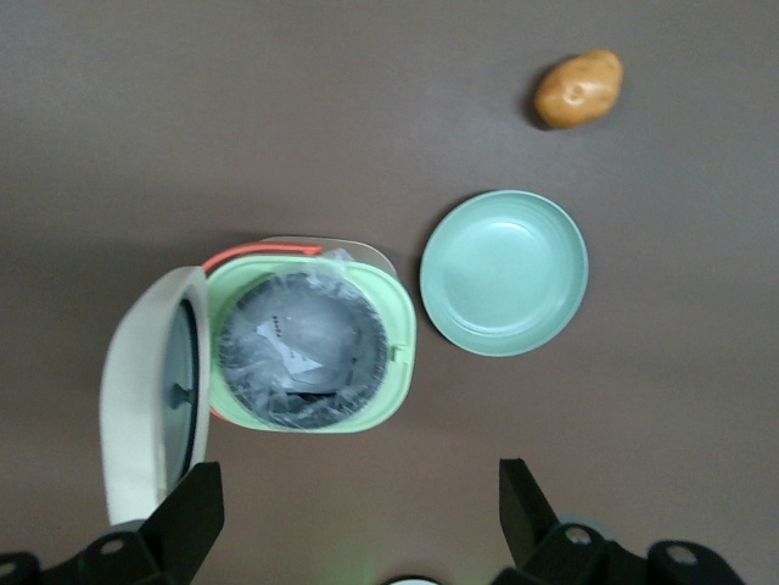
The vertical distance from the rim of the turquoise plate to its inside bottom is 2cm.
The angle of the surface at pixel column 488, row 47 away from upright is 90°.
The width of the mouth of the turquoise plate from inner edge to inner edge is 19cm.
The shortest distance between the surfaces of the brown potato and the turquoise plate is 7cm.
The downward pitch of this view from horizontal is 74°.
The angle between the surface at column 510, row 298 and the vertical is 89°.
